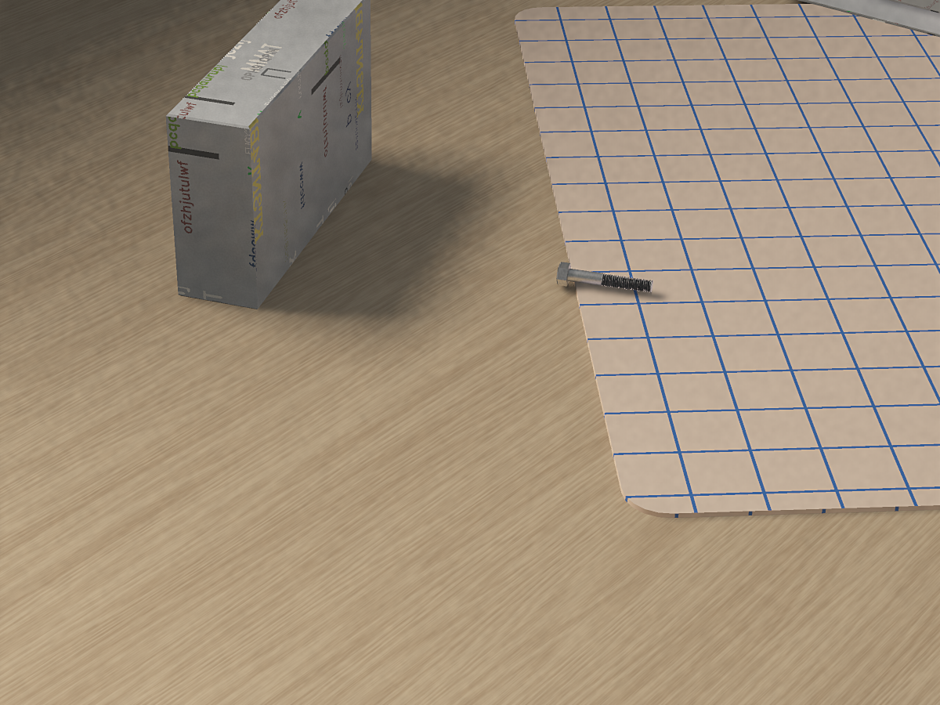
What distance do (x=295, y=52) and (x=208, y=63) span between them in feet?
0.711

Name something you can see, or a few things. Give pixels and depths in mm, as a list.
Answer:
- bolt (600, 279): 928 mm

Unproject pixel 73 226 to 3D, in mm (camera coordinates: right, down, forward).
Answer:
(-190, -60, 977)

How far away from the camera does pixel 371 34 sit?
117.3 cm

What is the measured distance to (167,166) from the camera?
3.382ft

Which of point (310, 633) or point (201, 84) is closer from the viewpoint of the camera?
point (310, 633)

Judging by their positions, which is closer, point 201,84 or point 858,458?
point 858,458

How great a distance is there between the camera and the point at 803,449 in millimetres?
828

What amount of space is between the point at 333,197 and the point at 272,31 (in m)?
0.088

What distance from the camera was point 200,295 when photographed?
3.020 ft

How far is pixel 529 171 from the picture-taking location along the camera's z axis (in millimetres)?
1033

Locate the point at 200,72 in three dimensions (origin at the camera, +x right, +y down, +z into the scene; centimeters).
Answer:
(-14.8, -15.4, 112.5)

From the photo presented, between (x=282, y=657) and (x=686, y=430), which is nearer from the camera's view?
(x=282, y=657)

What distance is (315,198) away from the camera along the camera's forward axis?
965mm

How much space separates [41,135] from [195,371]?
24.5 centimetres

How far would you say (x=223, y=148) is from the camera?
876 millimetres

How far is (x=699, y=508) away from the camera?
2.602 ft

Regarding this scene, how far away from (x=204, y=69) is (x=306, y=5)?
0.547 ft
